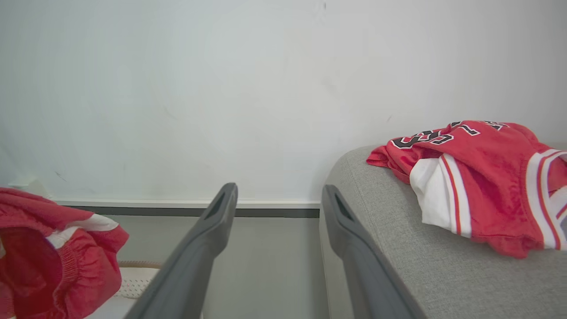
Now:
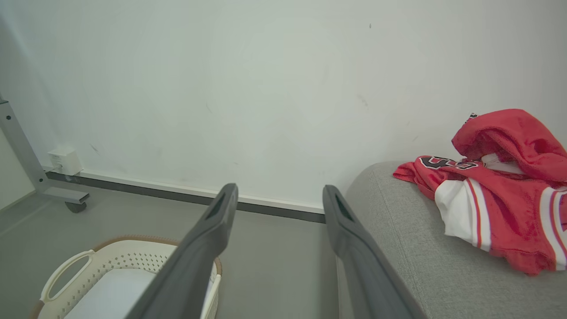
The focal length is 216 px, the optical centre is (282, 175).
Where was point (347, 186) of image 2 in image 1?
[324, 179]
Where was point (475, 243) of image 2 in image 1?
[454, 231]
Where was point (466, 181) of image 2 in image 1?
[441, 159]
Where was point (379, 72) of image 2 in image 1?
[341, 54]
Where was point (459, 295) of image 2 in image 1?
[442, 291]
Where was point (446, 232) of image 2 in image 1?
[423, 220]
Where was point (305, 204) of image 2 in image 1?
[288, 201]
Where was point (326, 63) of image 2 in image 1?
[284, 50]
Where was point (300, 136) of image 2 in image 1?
[270, 131]
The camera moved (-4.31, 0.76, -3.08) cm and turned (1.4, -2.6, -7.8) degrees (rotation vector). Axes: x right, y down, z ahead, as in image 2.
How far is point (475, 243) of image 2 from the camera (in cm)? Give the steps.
Same point in image 1: (454, 231)
Lens distortion: too large to triangulate
Depth by eye ≈ 22.7 cm
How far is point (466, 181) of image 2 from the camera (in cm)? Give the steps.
Same point in image 1: (441, 159)
Lens distortion: too large to triangulate
Depth by eye ≈ 29.0 cm
